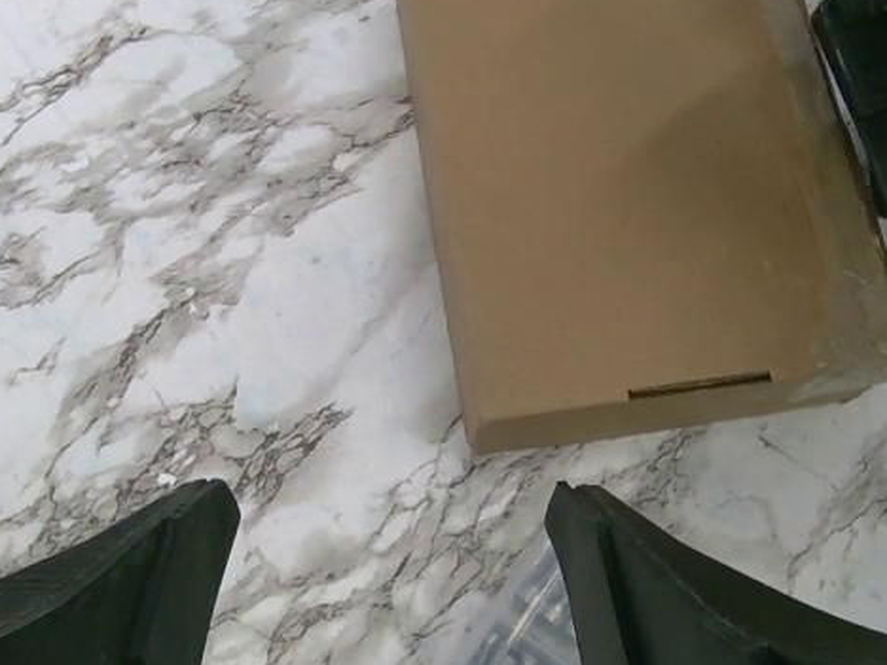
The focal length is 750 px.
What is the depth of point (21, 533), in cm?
34.2
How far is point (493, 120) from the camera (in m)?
0.330
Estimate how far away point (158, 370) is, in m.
0.363
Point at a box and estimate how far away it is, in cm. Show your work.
Position in the image: (660, 251)
Edge pixels: (429, 202), (844, 136)
Apparent size = √((844 − 429)² + (202 − 136)²) = 420 px
Actual size ≈ 18.8 cm
Distance from the camera = focal length × actual size / apparent size = 750 × 18.8 / 420 = 33.6 cm
